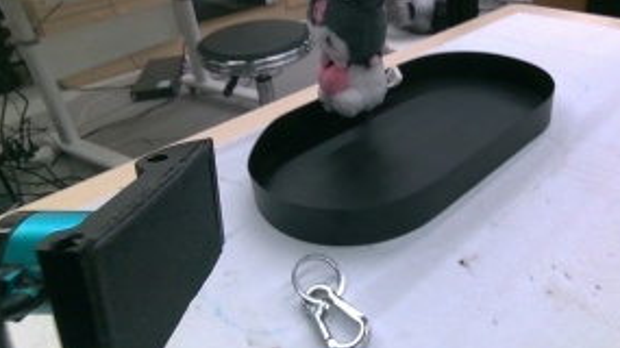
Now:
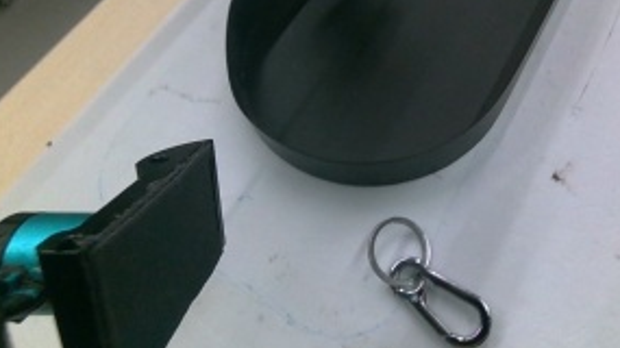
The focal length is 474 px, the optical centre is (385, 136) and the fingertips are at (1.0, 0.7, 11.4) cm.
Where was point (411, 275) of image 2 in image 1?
[320, 299]
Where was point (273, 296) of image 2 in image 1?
[214, 296]
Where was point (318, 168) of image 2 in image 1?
[286, 218]
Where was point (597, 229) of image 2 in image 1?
[483, 300]
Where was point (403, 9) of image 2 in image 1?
[387, 152]
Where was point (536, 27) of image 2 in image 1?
[480, 173]
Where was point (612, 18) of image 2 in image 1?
[541, 178]
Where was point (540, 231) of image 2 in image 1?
[435, 293]
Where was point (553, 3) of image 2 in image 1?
[500, 164]
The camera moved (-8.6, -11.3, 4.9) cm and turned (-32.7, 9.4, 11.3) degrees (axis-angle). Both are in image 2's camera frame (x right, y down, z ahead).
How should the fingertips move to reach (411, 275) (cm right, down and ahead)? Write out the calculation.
Match in image 1: (320, 299)
Lens distortion: small
With the camera's turn undone = (320, 299) rotated by (32.7, -9.4, -11.3) degrees = (247, 40)
Shift in y = 40 - 275 = -235 px
Pixels from centre = 40 - 136 = -96 px
Depth = (focal length * move down - pixels from centre * move ahead) / shift = (474 * (-11.3) - (-96) * 4.9) / (-235) = (-5356.2 - (-470.4)) / (-235) = -4885.8 / (-235) = 20.8 cm
Right of the camera = (x - centre x) * depth / focal length = (411 - 385) * 20.8 / 474 = 1.1 cm
Down from the camera = (y - centre y) * depth / focal length = (275 - 136) * 20.8 / 474 = 6.1 cm
Offset = (right, down, depth) - fingertips = (1.1, 6.1, 20.8) - (1.0, 0.7, 11.4) = (0.1, 5.4, 9.4) cm
Would closing now pinch that exact spot? no
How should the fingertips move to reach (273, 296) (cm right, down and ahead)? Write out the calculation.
Match in image 1: (214, 296)
Lens distortion: small
With the camera's turn undone = (214, 296) rotated by (32.7, -9.4, -11.3) degrees = (138, 60)
Shift in y = 60 - 296 = -236 px
Pixels from centre = 60 - 136 = -76 px
Depth = (focal length * move down - pixels from centre * move ahead) / shift = (474 * (-11.3) - (-76) * 4.9) / (-236) = (-5356.2 - (-372.4)) / (-236) = -4983.8 / (-236) = 21.1 cm
Right of the camera = (x - centre x) * depth / focal length = (273 - 385) * 21.1 / 474 = -5.0 cm
Down from the camera = (y - centre y) * depth / focal length = (296 - 136) * 21.1 / 474 = 7.1 cm
Offset = (right, down, depth) - fingertips = (-5.0, 7.1, 21.1) - (1.0, 0.7, 11.4) = (-6.0, 6.4, 9.7) cm
Would closing now pinch that exact spot? no
